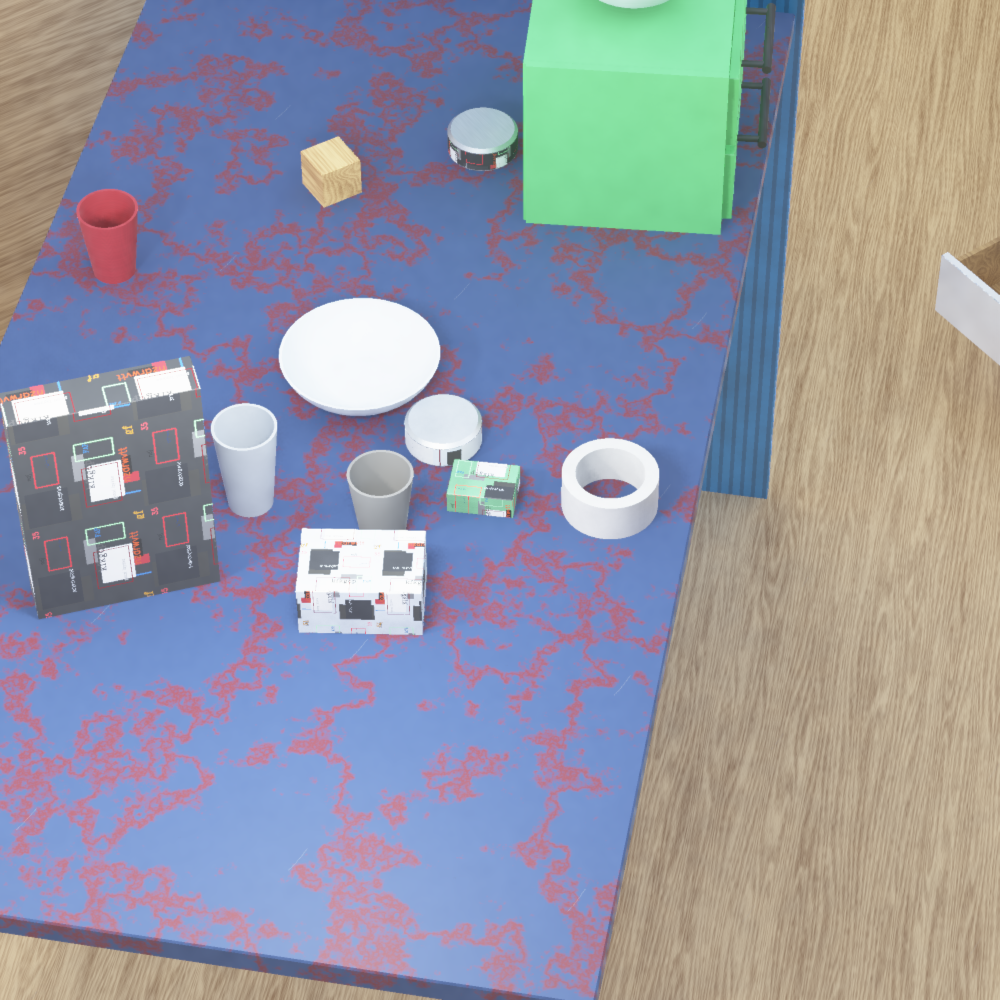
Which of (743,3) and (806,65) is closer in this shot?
(743,3)

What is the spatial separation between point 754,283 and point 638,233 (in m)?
0.65

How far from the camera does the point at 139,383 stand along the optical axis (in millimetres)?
3273

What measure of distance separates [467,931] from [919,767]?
1.41 meters

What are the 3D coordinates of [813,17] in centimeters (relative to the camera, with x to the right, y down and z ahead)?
(53.3, -82.1, 555.7)

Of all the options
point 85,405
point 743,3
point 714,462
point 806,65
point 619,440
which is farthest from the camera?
point 806,65

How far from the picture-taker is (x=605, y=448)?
3.54 m

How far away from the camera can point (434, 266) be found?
3816 millimetres

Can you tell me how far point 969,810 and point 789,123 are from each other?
94.9 cm

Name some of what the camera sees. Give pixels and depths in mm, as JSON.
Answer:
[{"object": "box", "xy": [361, 581], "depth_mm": 3387}, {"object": "can", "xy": [443, 430], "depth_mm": 3581}]

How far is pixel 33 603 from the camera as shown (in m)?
3.46

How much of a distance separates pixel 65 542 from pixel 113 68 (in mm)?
1469

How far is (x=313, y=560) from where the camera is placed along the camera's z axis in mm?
3408

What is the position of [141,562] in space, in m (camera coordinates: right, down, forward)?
(-0.375, 0.065, 3.422)

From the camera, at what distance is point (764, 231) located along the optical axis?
14.463 ft

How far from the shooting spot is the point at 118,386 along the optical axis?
10.729 ft

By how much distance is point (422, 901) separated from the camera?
3185 mm
